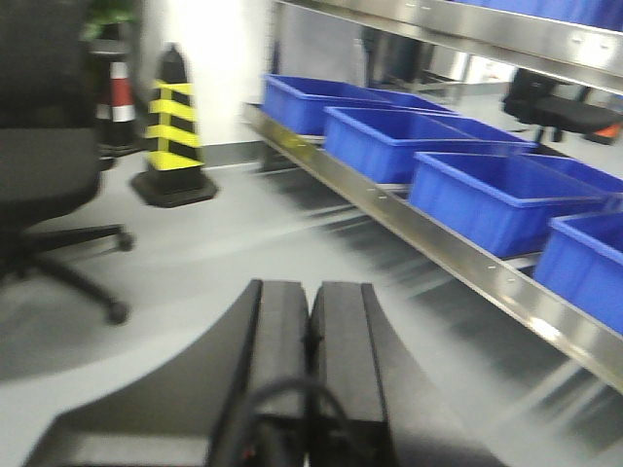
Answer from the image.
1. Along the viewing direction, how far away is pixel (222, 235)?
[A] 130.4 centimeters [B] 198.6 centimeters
B
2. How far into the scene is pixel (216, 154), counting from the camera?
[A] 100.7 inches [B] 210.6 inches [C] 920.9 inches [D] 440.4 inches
A
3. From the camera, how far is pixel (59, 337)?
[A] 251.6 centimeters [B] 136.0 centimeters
B
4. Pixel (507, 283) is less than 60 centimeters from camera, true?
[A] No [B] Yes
A
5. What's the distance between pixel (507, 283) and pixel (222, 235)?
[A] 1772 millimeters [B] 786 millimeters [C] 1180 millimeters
C
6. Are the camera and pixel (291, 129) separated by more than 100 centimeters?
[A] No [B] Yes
B
